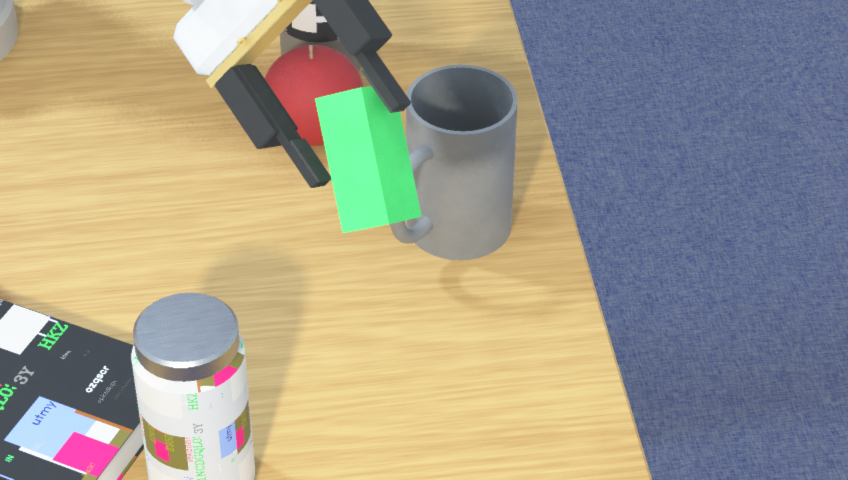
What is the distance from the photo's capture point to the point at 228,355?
1.03 metres

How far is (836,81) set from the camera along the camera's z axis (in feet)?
9.26

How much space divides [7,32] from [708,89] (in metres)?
1.57

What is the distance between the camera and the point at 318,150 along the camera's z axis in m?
1.35

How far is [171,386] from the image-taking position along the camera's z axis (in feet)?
3.39

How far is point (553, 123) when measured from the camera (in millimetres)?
2747

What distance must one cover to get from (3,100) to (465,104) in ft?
1.16

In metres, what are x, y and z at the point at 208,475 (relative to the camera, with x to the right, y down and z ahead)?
(-0.121, 0.132, 1.079)

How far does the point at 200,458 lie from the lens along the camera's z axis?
1.07m

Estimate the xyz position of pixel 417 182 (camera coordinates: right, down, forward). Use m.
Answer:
(-0.004, -0.037, 1.238)

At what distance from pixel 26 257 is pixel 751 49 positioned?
71.00 inches

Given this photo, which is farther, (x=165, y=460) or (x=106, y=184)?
(x=106, y=184)

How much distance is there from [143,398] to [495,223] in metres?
0.30

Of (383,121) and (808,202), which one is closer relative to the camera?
(383,121)

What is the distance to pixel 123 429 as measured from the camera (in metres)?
1.12

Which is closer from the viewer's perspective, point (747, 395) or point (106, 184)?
point (106, 184)

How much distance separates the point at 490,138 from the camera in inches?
47.29
